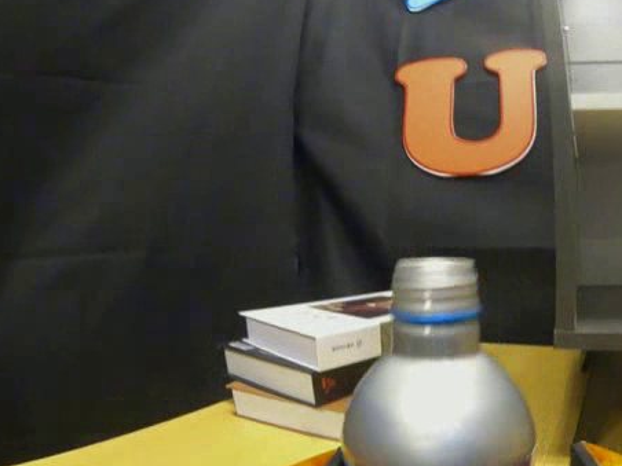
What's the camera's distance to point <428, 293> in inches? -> Roughly 4.7 in from the viewpoint.
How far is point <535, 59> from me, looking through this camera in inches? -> 26.3 in or so.
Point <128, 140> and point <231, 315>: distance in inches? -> About 16.8 in.
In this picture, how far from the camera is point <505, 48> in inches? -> About 28.2 in from the camera.
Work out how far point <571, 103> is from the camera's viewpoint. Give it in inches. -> It's 10.7 in away.
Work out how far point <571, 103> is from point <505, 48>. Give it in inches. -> My estimate is 21.9 in.
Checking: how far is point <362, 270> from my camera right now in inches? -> 34.7 in.
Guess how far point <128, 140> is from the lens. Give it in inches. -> Around 30.6 in.
